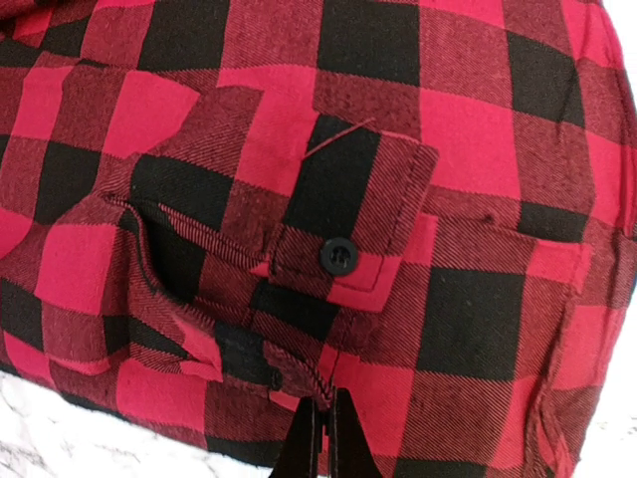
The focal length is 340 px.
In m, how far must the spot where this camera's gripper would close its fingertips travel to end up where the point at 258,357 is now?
0.03

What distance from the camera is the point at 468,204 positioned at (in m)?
0.11

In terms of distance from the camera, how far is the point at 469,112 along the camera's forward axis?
11.7 cm

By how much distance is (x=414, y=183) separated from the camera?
0.10 m

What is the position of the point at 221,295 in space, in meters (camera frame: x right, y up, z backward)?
(-0.031, -0.020, -0.115)

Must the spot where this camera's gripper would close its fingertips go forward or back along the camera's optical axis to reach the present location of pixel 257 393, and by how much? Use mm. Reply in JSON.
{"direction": "forward", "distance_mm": 24}

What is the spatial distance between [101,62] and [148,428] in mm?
170

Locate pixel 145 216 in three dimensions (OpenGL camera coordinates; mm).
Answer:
(-58, 7, -111)

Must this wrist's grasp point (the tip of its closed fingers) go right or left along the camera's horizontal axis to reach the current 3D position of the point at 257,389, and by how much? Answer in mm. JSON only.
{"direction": "left", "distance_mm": 21}

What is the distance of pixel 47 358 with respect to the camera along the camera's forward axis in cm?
11.7

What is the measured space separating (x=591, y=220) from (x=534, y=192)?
0.108 feet

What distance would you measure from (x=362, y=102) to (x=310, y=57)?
28 millimetres

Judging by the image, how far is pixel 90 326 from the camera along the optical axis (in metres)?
0.11

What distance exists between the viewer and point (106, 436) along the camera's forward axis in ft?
0.44

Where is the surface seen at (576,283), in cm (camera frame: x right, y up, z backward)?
(9.9, -1.7, -10.0)

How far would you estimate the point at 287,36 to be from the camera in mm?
122

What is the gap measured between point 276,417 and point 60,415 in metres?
0.13

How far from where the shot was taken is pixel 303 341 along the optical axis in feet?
0.38

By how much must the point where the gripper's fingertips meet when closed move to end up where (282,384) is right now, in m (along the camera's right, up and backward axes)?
(-0.011, 0.000, -0.019)

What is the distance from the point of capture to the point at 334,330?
114 millimetres

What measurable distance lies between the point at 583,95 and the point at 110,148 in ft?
0.68

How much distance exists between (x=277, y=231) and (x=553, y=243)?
0.10 metres
